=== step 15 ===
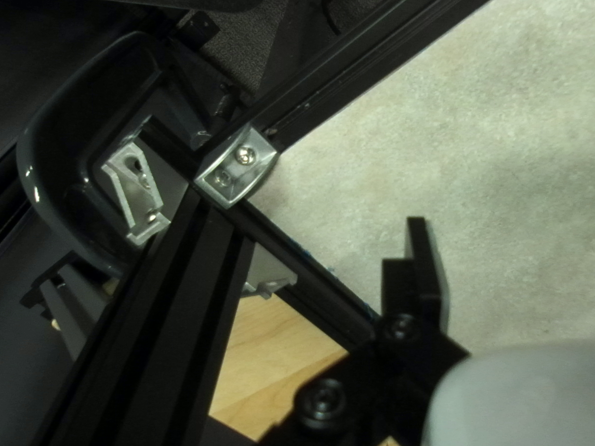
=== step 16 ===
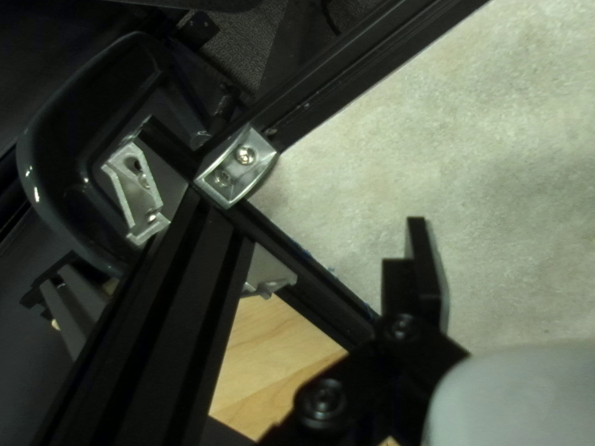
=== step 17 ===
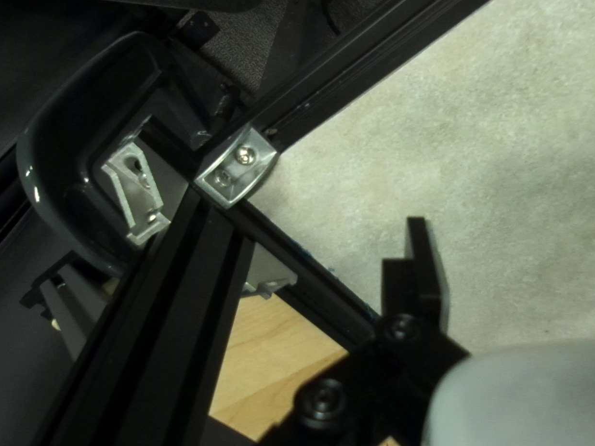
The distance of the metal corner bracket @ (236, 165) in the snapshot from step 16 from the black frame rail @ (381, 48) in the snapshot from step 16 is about 8.0 centimetres.
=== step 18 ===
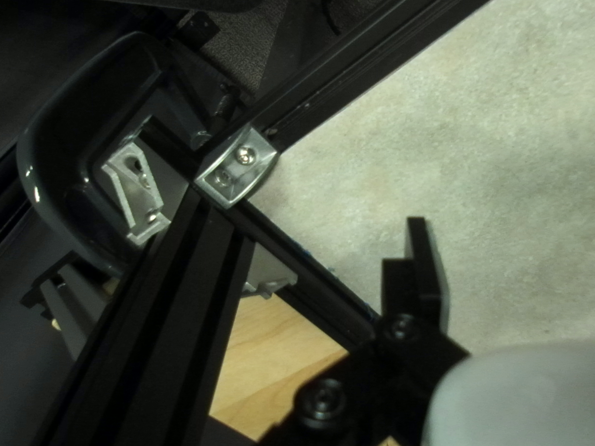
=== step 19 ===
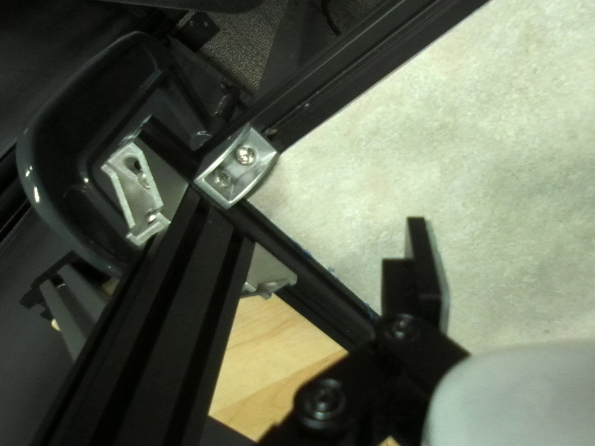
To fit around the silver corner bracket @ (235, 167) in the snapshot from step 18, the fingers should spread 2.0 centimetres.
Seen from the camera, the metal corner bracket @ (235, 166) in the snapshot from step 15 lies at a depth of 22.6 centimetres.
